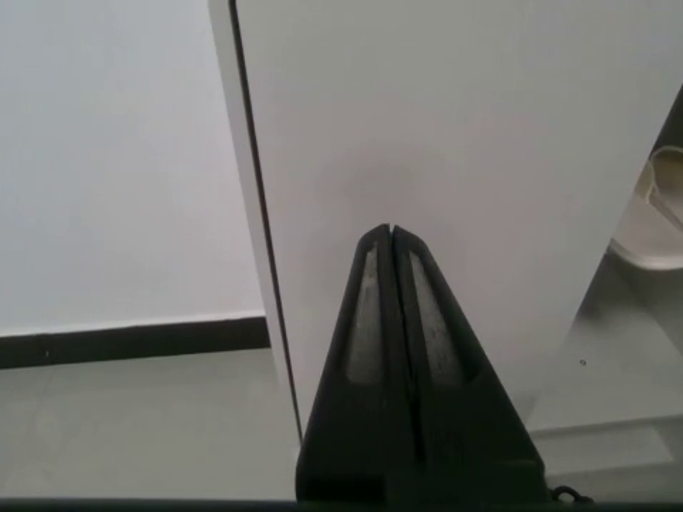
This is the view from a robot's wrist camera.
> Say whether the spot at pixel (367, 110) sits closer to the lens than the spot at pixel (524, 381) does. Reply YES or NO.
YES
> how far the spot at pixel (367, 110) from the spot at pixel (524, 381)
37.2 cm
> What's the camera's distance to the spot at pixel (485, 282)?
40.4 cm
> closest to cam between the spot at pixel (641, 76) and the spot at pixel (545, 391)?
the spot at pixel (641, 76)
